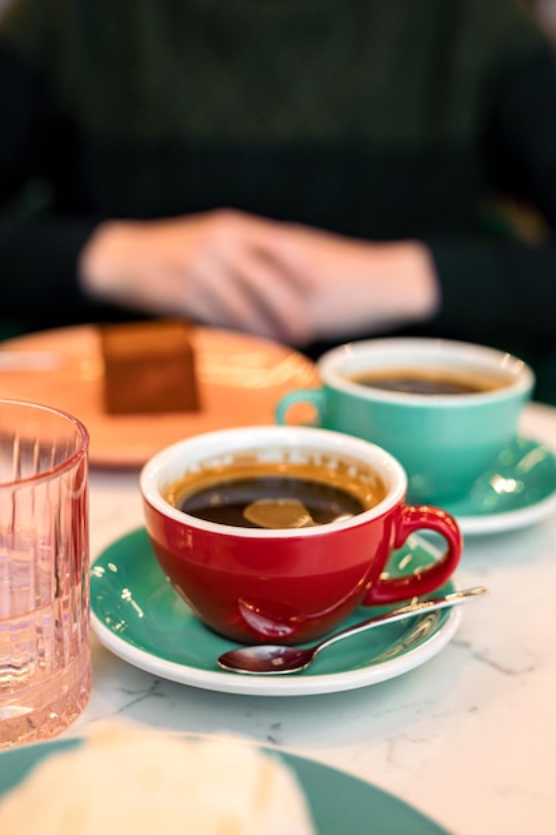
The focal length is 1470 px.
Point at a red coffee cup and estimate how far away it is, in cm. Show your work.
Location: (287, 559)
Edges: (146, 522), (460, 551)
Apparent size = sqrt((460 - 146)**2 + (551 - 522)**2) = 315 px
Physical size ~ 11.3 cm
Depth = focal length * physical size / apparent size = 1470 * 11.3 / 315 = 52.7 cm
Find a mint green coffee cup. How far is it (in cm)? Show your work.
Location: (428, 412)
Edges: (287, 394), (516, 420)
Apparent size = sqrt((516 - 287)**2 + (420 - 394)**2) = 230 px
Physical size ~ 10.4 cm
Depth = focal length * physical size / apparent size = 1470 * 10.4 / 230 = 66.5 cm
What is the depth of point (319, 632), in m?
0.536
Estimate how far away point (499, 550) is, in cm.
63.0
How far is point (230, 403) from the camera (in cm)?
78.3
